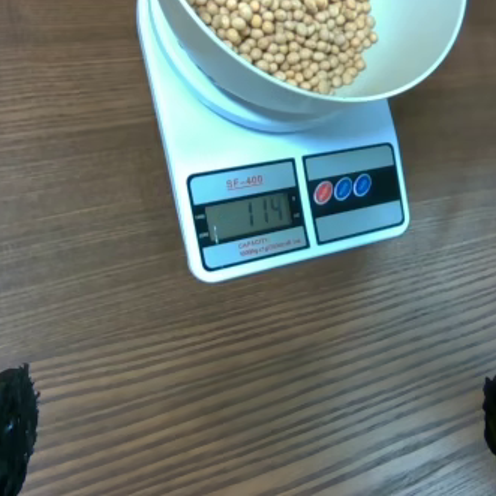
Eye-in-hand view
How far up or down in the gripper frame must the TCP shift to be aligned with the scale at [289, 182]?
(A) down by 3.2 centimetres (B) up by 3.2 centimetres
(A) down by 3.2 centimetres
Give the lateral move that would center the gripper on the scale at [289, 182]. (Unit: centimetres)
right by 1.0 centimetres
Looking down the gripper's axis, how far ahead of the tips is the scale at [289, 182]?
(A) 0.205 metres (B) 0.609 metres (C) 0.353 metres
(A) 0.205 metres
